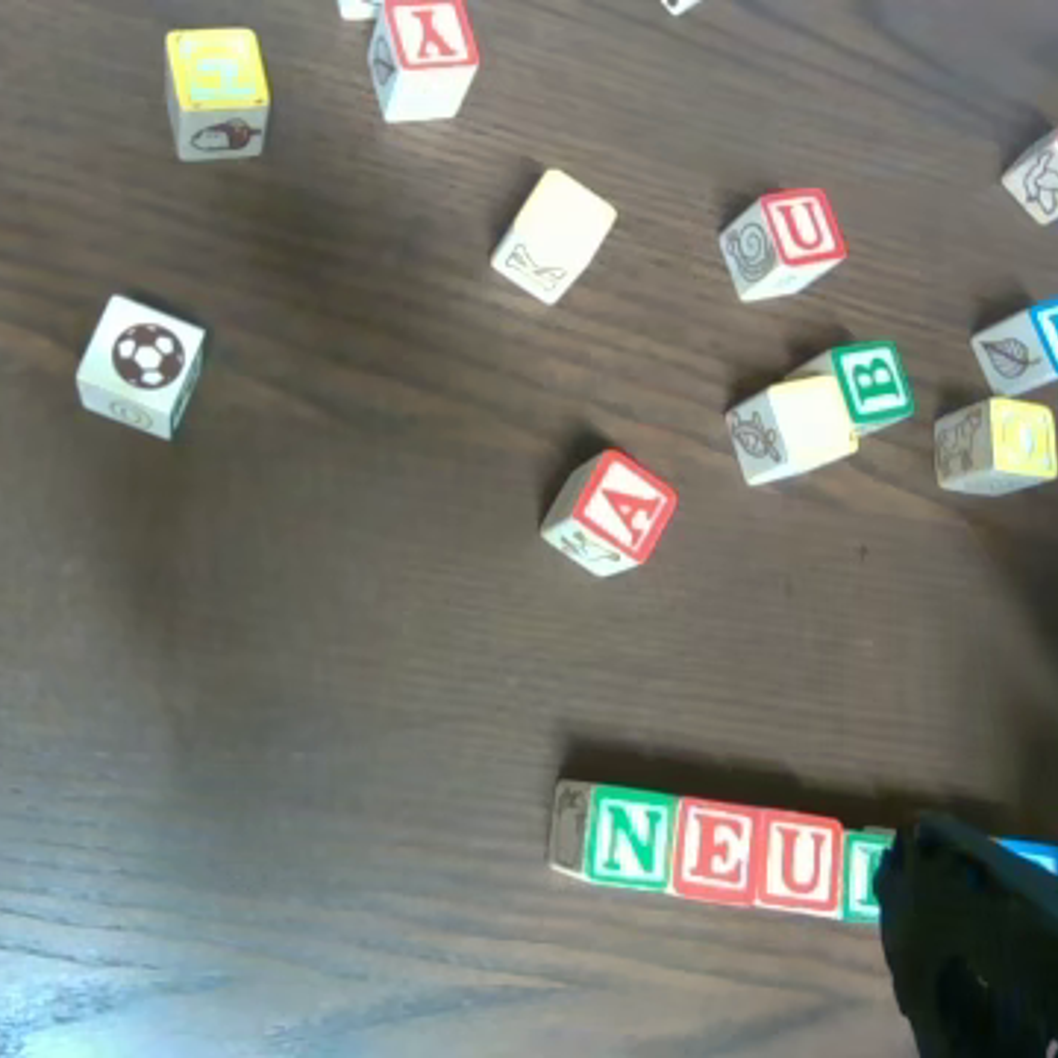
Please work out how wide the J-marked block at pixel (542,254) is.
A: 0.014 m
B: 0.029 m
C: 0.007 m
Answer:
B: 0.029 m
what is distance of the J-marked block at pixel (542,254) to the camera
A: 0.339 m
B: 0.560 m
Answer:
A: 0.339 m
